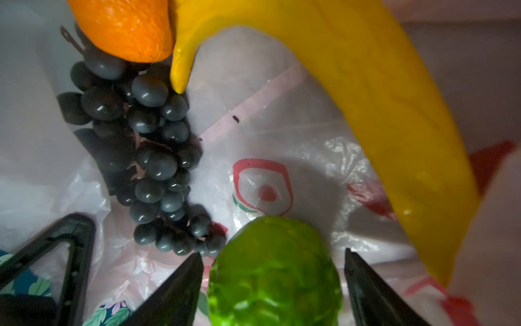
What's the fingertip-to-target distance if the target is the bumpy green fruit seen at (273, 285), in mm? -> 13
